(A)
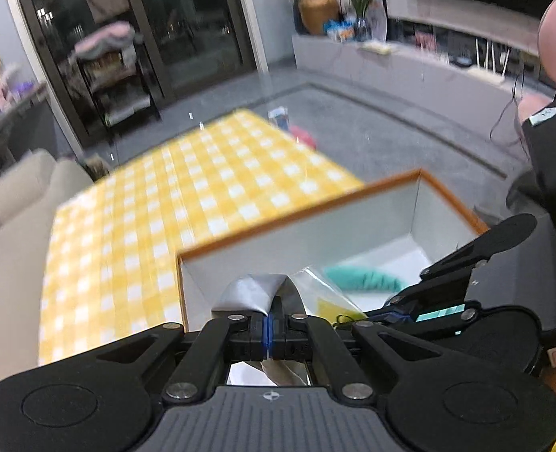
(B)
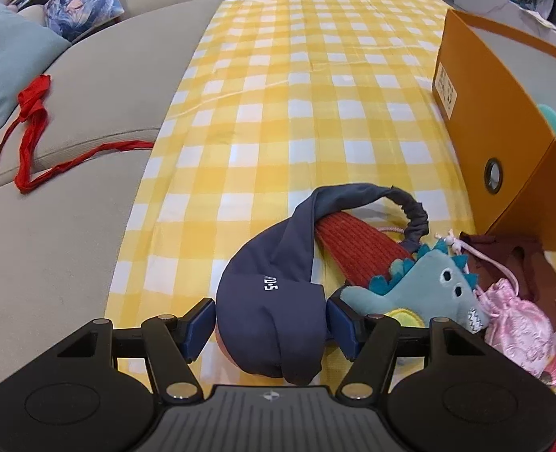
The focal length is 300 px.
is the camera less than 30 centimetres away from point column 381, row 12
No.
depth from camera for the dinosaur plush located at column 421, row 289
The dinosaur plush located at column 421, row 289 appears at a camera distance of 15.9 centimetres.
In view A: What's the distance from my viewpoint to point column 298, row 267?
From where the picture was taken, point column 298, row 267 is about 35.7 centimetres away.
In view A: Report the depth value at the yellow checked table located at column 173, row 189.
The yellow checked table located at column 173, row 189 appears at a camera distance of 56.7 centimetres.
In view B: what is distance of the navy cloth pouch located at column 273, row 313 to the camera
Along the camera's viewing axis, the navy cloth pouch located at column 273, row 313 is 13.9 centimetres out.
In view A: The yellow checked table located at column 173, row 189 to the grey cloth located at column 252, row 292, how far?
The segment joining the yellow checked table located at column 173, row 189 and the grey cloth located at column 252, row 292 has a length of 49.7 centimetres.
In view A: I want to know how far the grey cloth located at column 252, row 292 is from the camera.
The camera is separated from the grey cloth located at column 252, row 292 by 12.2 centimetres.
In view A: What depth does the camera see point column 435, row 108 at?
The z-distance from the camera to point column 435, row 108 is 133.7 centimetres.
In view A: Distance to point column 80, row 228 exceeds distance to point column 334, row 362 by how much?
The difference in camera distance, point column 80, row 228 minus point column 334, row 362, is 47.6 centimetres.
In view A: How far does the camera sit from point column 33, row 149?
Point column 33, row 149 has a depth from the camera of 164.4 centimetres.
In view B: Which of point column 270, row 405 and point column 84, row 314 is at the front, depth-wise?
Looking at point column 270, row 405 and point column 84, row 314, the camera sits closer to point column 270, row 405.
